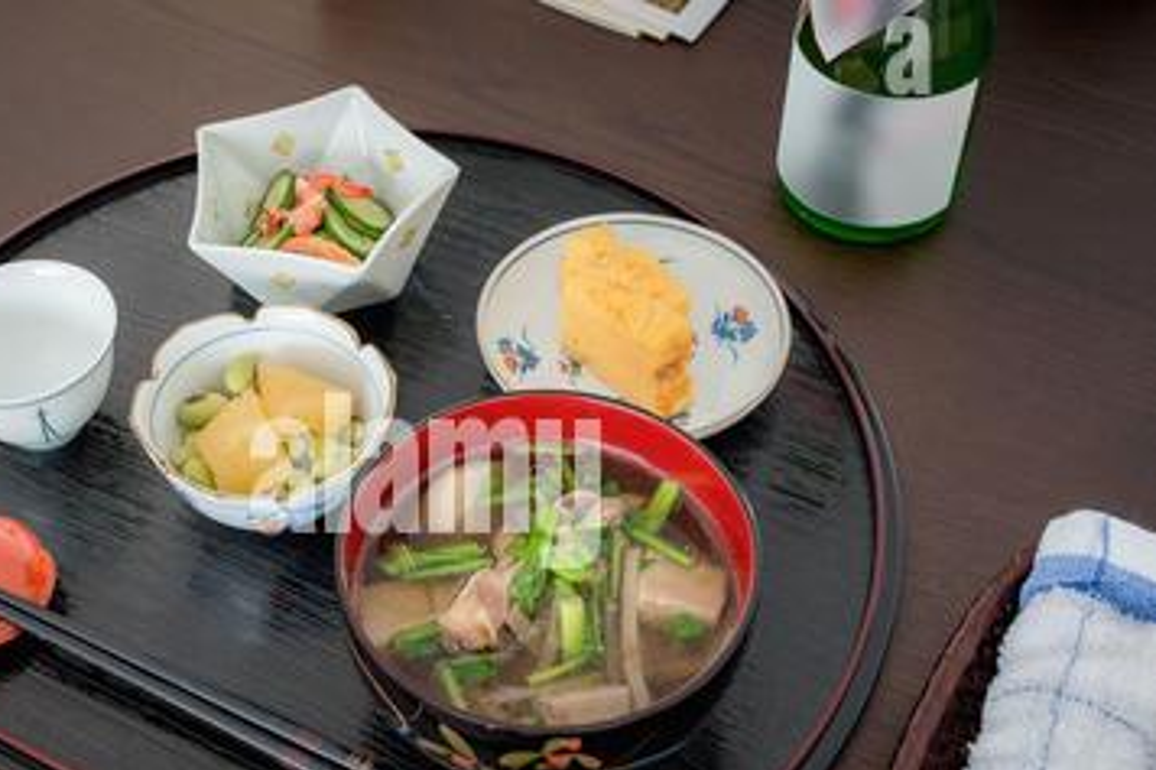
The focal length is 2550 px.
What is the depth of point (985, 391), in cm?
80.3
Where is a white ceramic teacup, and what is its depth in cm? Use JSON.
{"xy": [24, 349], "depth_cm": 82.0}
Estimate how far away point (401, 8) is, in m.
0.938
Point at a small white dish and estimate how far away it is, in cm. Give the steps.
Location: (716, 316)
Edge pixels: (478, 303), (790, 329)
Size in the image = √((790 − 478)² + (329 − 303)²) = 313 px
Physical size ≈ 10.0 cm
Depth = focal length × physical size / size in the image = 2550 × 10.0 / 313 = 81.5 cm
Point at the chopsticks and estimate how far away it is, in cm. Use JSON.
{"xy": [303, 755], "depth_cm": 72.6}
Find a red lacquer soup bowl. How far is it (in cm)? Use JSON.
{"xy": [569, 433], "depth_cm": 74.5}
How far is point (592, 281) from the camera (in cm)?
79.3
